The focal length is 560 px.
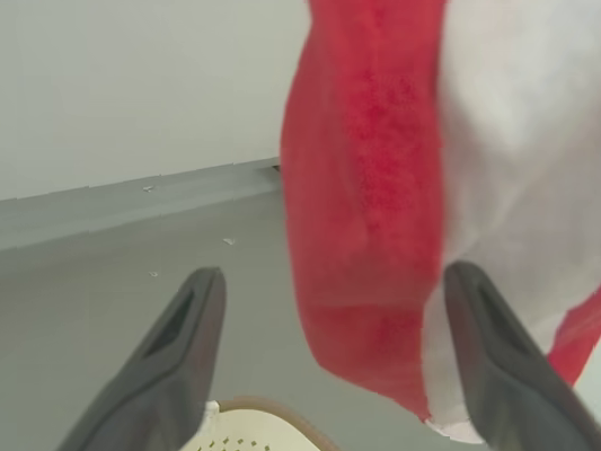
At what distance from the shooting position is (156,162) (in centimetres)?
88.7

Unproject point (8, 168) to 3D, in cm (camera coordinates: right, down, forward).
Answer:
(-37.9, -7.3, 74.1)

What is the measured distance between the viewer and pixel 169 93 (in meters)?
0.841

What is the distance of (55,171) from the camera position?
0.789m

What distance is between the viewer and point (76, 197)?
32.70 inches

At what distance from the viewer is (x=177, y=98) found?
0.855m

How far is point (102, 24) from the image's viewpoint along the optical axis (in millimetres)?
731

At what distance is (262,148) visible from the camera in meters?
1.016

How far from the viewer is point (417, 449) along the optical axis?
1.678 feet

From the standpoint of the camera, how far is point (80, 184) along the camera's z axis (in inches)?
32.33
